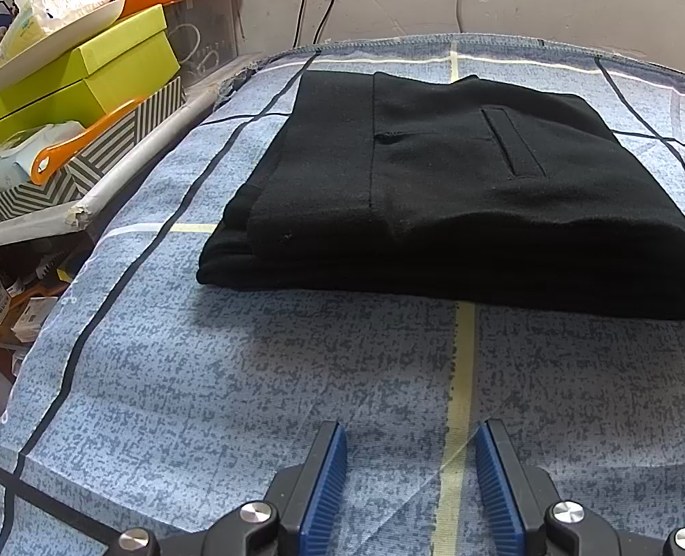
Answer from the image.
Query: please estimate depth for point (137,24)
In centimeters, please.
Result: It's 37.2 cm away.
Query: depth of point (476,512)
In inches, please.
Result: Around 3.9 in.
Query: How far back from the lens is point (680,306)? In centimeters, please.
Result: It's 12.8 cm away.
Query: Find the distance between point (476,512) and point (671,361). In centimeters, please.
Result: Just about 9.6 cm.
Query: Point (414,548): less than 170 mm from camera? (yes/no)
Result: Yes.
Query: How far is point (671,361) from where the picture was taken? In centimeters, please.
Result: The camera is 12.0 cm from point (671,361).
